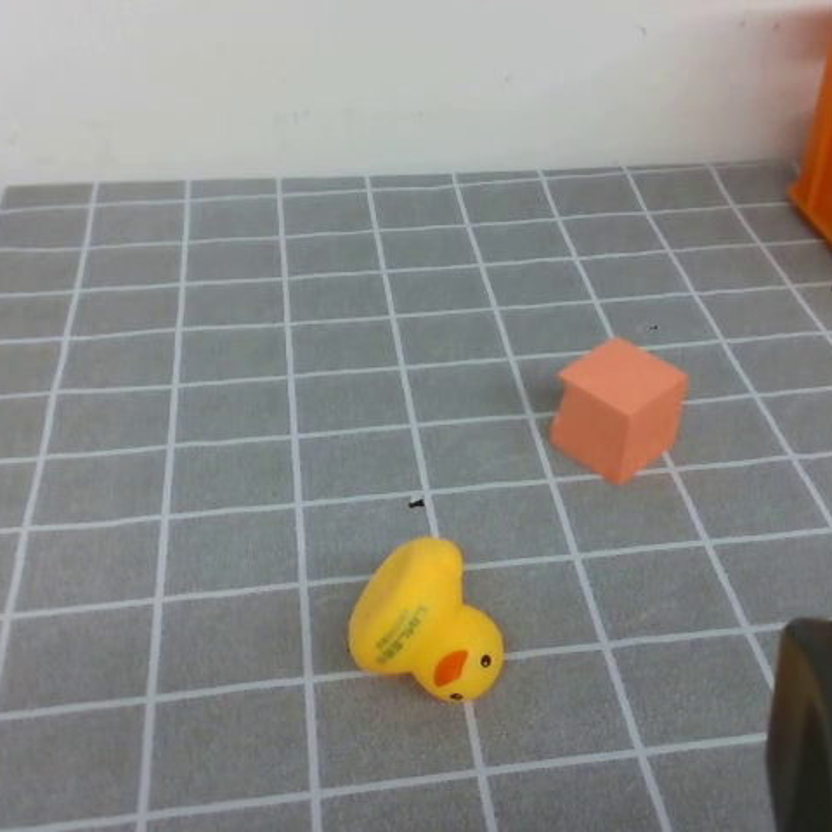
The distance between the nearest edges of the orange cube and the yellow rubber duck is 9.7 centimeters.
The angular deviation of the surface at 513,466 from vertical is 90°.
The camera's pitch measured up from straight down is 51°.
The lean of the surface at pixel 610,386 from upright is 88°.
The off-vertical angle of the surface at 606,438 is 1°.
